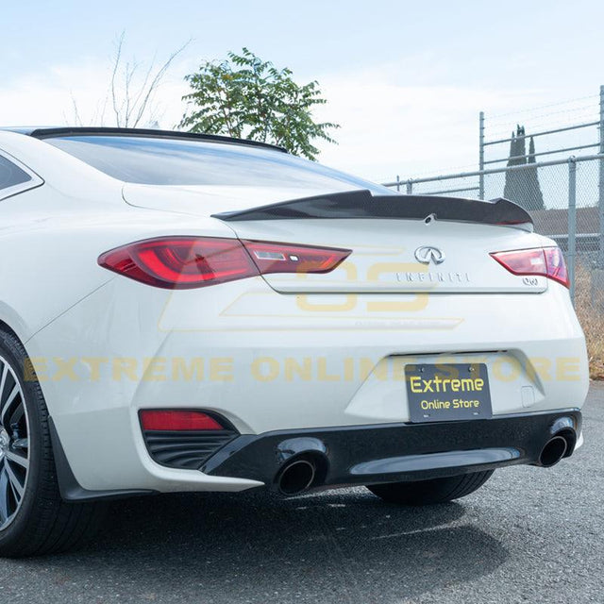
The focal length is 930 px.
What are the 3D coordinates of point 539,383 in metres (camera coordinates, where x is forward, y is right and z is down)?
(3.06, 0.78, 0.27)

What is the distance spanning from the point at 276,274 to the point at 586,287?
7570 millimetres

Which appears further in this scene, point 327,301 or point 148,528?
point 148,528

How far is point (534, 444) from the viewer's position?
122 inches

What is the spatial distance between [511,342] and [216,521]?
134cm

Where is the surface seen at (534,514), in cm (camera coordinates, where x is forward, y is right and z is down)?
(371, 93, 85)

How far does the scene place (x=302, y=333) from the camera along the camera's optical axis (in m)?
2.65

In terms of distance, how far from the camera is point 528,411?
3.03 metres

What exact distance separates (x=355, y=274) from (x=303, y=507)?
138cm

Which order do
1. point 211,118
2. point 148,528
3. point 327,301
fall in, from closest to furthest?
point 327,301, point 148,528, point 211,118

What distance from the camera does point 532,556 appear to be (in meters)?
3.17

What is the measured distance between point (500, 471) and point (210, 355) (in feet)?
7.81

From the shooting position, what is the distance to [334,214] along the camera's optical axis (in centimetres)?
283

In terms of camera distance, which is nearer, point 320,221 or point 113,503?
point 320,221

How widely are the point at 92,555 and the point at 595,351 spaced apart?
6.56 meters

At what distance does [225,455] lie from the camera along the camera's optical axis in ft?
8.63

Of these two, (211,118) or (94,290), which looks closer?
(94,290)

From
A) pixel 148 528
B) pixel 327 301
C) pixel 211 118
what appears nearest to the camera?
pixel 327 301

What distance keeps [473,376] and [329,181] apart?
1192 millimetres

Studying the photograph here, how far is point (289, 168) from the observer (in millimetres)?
3818

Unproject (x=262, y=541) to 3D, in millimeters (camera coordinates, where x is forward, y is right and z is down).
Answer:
(3277, -138, 843)

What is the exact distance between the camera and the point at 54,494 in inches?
114

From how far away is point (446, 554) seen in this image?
316 centimetres
